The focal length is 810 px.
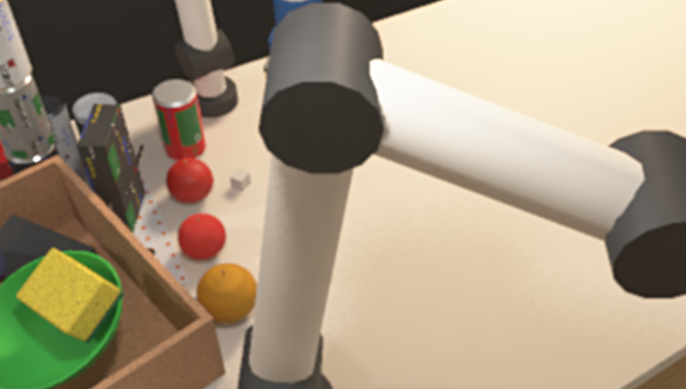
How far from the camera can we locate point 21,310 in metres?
1.08

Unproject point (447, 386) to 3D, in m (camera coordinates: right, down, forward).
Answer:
(0.137, 0.249, 1.053)

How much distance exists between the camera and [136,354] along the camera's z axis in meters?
1.10

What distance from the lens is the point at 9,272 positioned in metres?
1.11

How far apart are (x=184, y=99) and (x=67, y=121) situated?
172 millimetres

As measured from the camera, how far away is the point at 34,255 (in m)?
1.13

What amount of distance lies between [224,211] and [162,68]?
57.6 cm

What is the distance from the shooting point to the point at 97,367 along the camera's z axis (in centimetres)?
109.3

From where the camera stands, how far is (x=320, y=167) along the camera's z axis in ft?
2.14

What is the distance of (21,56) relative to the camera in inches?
43.25

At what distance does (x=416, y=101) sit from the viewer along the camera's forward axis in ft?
2.04

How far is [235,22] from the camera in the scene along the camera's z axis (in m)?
1.76

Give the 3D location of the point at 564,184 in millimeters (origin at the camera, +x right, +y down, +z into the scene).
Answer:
(170, -8, 610)

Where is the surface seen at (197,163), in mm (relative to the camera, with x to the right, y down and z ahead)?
(-216, -47, 1270)
